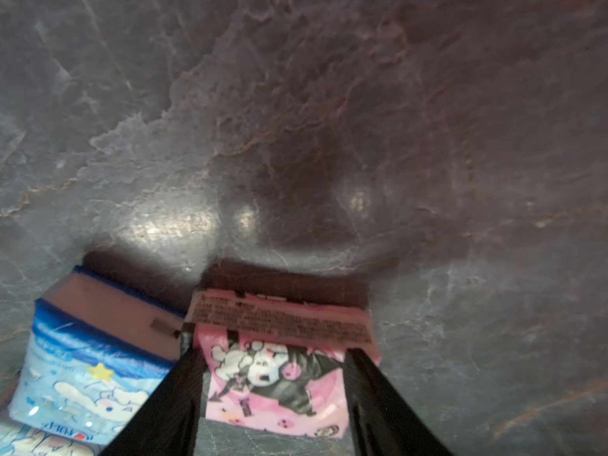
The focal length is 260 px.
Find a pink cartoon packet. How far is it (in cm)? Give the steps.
Location: (273, 345)
Edge pixels: (270, 431), (288, 302)
Span in the image = √((288 − 270)² + (431 − 302)²) = 130 px
Real span ≈ 5.1 cm
Distance = focal length × real span / span in the image = 260 × 5.1 / 130 = 10.2 cm
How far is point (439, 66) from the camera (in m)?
0.07
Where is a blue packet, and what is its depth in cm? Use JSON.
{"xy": [103, 339], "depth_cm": 9.4}
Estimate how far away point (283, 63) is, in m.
0.07
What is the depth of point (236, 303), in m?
0.10
